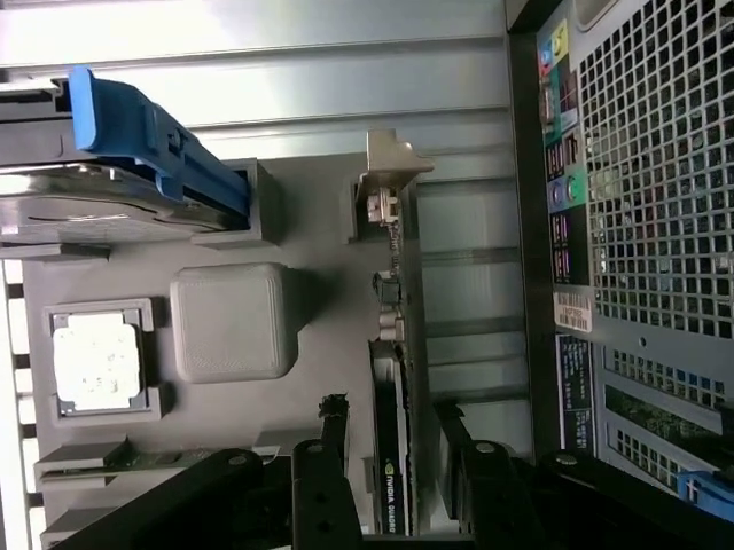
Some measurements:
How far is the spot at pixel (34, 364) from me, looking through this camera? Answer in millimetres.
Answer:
It's 244 mm away.
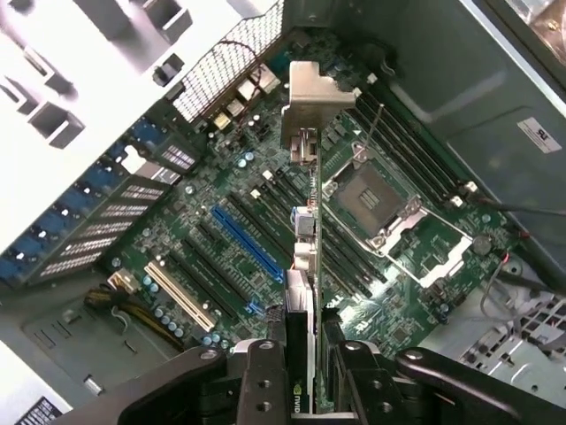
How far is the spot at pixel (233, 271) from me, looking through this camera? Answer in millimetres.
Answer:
It's 341 mm away.
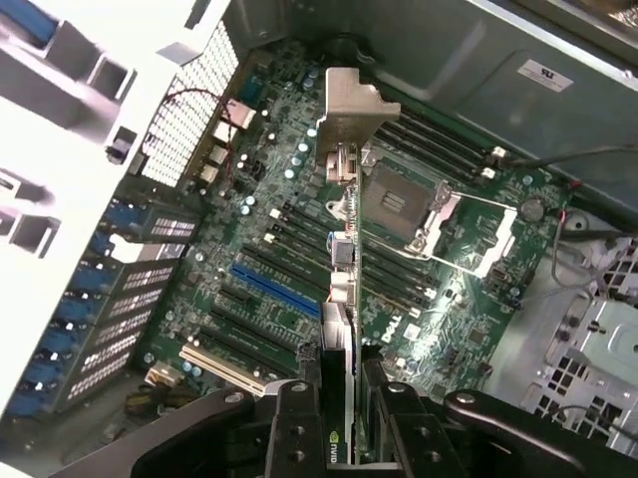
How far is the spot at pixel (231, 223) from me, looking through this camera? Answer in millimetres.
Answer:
It's 345 mm away.
